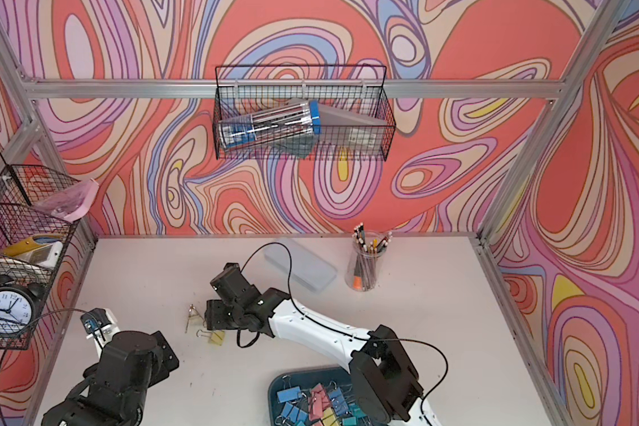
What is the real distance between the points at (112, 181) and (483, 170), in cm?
99.7
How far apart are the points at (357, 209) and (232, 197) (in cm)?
36.1
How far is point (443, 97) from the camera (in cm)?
95.9
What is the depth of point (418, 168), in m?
1.101
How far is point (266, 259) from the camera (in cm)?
117.0
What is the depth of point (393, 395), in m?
0.616
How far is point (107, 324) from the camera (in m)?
0.607
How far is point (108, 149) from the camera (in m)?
1.045
